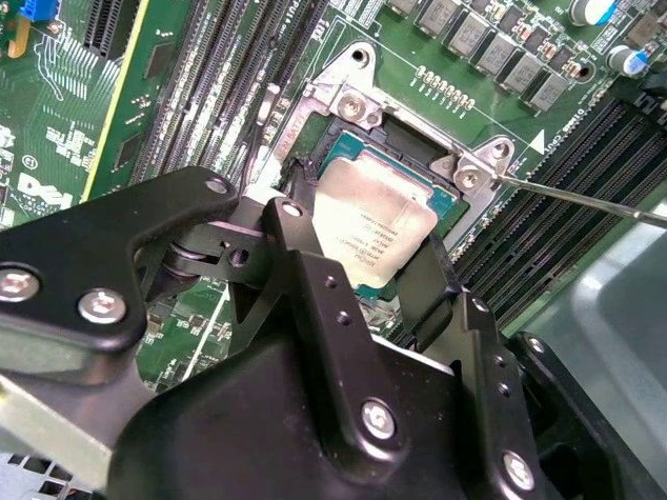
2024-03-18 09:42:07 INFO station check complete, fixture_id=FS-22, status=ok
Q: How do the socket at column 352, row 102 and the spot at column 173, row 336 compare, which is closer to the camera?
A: socket at column 352, row 102
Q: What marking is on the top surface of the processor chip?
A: Small printed text
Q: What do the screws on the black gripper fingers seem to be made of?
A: Shiny metal
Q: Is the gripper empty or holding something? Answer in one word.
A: Holding
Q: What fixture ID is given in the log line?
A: FS-22
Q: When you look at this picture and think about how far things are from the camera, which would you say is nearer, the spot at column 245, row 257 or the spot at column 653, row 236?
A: spot at column 245, row 257
